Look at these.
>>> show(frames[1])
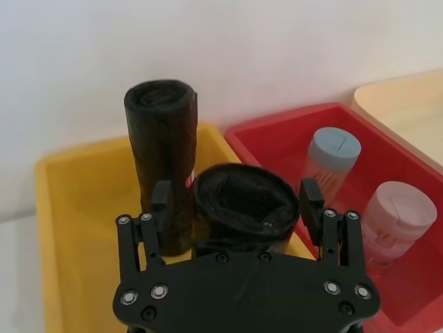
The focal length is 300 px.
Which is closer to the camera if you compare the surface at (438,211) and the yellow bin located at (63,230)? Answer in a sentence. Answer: The nearer one is the yellow bin located at (63,230).
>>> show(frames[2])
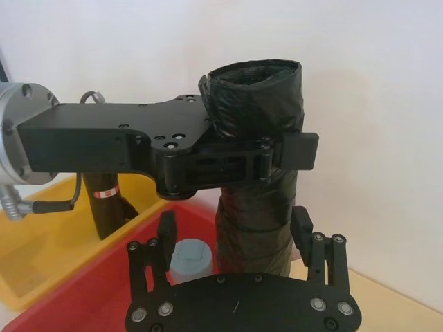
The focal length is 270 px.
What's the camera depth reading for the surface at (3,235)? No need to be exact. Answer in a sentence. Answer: It's roughly 0.38 m from the lens.
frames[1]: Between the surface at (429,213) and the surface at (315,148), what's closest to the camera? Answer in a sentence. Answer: It's the surface at (429,213).
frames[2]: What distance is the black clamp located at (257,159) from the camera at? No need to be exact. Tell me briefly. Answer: Around 0.12 m.
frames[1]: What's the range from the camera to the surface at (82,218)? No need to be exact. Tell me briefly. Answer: Close to 0.30 m.
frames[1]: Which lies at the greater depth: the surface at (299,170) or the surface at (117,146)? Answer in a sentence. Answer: The surface at (299,170) is more distant.
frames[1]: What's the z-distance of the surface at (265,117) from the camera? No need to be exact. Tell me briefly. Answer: 0.38 m, roughly.
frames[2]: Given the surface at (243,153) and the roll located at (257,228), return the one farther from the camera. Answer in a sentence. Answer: The roll located at (257,228) is more distant.
